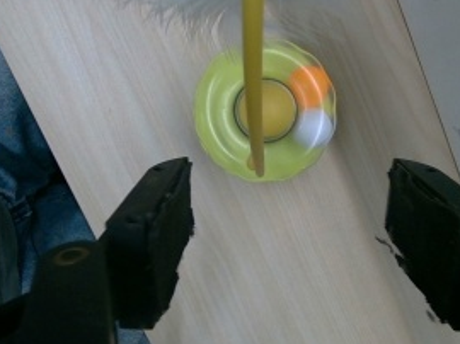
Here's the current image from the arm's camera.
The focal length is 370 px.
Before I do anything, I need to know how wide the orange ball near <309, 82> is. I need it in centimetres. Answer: 2.4
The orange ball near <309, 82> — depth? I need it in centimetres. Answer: 21.1
